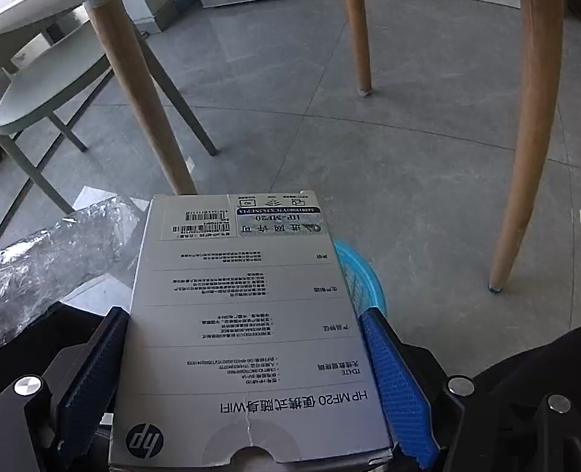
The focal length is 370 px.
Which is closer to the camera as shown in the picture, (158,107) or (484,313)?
(158,107)

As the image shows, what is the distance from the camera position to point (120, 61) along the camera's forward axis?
1.475ft

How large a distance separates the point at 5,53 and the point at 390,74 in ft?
3.893

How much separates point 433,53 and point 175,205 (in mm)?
1268

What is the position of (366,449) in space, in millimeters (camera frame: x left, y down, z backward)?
(-22, 57, -88)

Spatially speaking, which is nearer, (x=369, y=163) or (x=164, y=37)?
(x=369, y=163)

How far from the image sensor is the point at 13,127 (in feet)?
2.119

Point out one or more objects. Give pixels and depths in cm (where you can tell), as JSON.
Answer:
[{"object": "crumpled clear plastic bottle", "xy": [40, 272]}, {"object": "grey floor", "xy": [429, 139], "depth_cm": 95.0}, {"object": "flat white box", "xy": [247, 333], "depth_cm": 11.0}, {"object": "blue basket", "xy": [359, 278], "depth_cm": 50.1}]

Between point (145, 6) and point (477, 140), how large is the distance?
161.0cm

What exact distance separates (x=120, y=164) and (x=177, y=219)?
3.823ft

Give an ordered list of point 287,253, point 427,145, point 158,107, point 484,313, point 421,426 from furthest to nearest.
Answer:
point 427,145 → point 484,313 → point 158,107 → point 287,253 → point 421,426

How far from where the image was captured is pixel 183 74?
1348 millimetres

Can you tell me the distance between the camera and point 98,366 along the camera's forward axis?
0.083 m

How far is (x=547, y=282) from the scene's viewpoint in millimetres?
699

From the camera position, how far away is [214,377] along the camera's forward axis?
0.098 meters

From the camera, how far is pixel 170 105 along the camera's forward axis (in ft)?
4.069

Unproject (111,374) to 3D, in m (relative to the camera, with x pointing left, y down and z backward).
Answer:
(0.048, 0.039, -0.089)

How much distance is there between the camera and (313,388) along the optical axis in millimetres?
101
